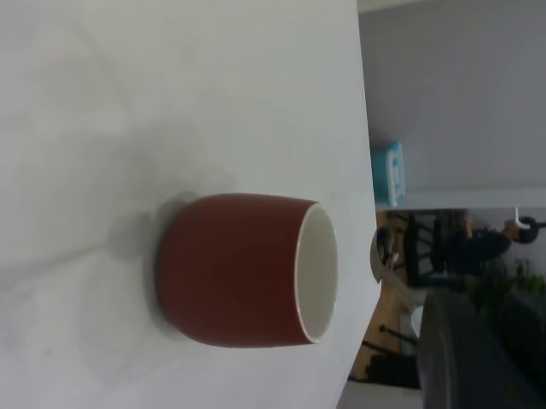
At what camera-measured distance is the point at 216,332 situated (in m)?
0.285

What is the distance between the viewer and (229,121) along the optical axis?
386mm

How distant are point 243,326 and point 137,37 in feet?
0.553

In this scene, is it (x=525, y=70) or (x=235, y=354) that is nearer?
(x=235, y=354)

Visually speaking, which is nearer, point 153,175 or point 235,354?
point 153,175

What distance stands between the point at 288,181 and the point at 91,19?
261mm

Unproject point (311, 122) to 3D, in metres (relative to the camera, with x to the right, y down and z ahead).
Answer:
(0.035, -0.094, 0.553)

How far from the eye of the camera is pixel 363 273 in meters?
0.755

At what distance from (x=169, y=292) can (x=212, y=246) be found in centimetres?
3.7

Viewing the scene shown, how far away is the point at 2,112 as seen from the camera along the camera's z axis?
21.2 cm

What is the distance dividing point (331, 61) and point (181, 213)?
37.8cm

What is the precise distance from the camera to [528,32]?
119.0 centimetres

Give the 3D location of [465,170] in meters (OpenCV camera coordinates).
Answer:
(0.516, -0.111, 1.455)

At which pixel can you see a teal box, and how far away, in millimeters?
(388, 173), 1441 millimeters

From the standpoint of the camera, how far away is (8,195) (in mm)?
215

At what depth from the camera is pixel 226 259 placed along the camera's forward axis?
274 mm

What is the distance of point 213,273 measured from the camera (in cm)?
27.5

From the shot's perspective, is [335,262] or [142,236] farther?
[335,262]
